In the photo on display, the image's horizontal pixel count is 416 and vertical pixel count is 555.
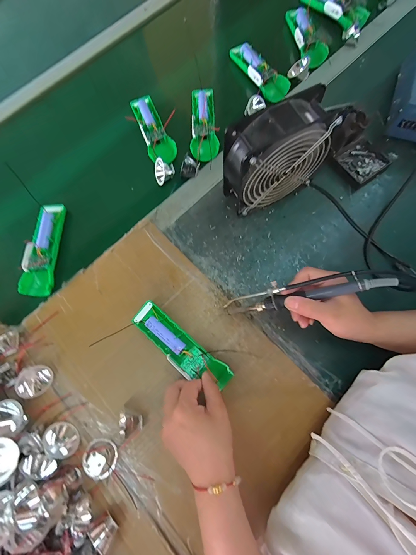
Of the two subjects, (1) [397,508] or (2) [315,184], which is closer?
(1) [397,508]

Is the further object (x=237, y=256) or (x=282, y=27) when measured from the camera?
(x=282, y=27)

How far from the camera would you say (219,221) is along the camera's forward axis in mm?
432

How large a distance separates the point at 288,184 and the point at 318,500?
1.258ft

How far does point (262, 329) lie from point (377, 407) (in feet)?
0.536

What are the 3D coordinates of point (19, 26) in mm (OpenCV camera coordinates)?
(-442, -587, 596)

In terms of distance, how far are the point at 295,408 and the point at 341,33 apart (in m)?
0.629

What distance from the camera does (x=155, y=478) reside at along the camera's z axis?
0.325 metres

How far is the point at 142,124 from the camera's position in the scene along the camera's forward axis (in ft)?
1.511

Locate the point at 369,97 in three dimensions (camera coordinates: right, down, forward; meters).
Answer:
(0.291, -0.324, 0.458)

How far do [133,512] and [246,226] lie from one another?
0.417 meters

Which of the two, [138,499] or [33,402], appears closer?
[138,499]

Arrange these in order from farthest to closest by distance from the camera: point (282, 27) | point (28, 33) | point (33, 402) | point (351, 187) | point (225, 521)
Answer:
point (28, 33), point (282, 27), point (351, 187), point (33, 402), point (225, 521)

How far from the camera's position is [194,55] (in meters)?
0.747

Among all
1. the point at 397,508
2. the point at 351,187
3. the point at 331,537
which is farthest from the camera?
the point at 351,187

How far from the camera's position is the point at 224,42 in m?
0.649

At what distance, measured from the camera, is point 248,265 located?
410mm

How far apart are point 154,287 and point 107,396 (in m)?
0.169

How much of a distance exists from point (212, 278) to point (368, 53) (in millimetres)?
468

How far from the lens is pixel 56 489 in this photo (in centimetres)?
29.2

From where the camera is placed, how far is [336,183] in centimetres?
43.1

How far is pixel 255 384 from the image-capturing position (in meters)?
0.354

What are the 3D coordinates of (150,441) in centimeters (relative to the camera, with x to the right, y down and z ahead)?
(-7.7, 21.9, 34.1)
